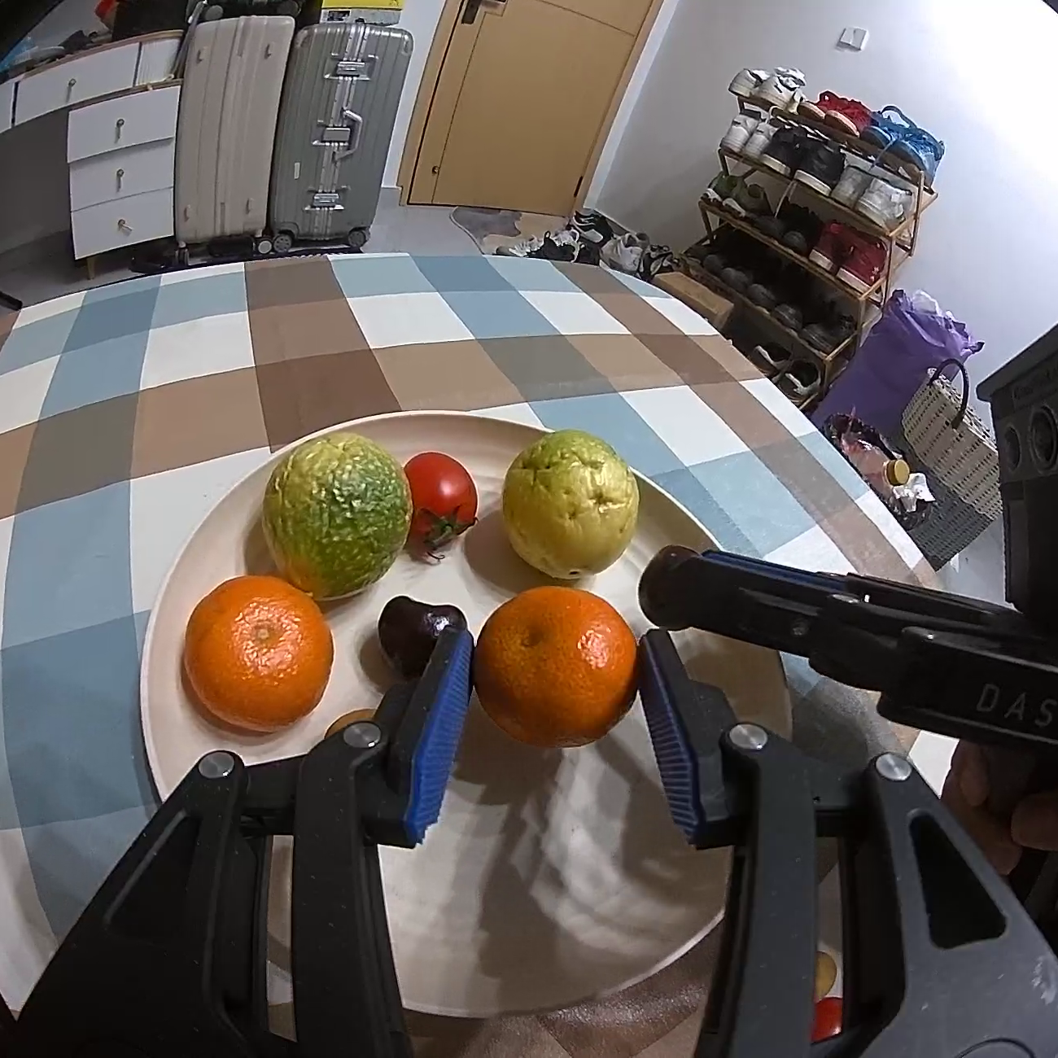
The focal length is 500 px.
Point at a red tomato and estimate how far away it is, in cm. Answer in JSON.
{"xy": [443, 490], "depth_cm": 16.5}
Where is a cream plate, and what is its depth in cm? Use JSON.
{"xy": [552, 887], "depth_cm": 11.1}
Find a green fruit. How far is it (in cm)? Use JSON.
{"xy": [334, 509], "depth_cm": 12.6}
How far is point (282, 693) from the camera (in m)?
0.103
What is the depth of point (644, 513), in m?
0.198
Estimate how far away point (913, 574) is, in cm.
27.5
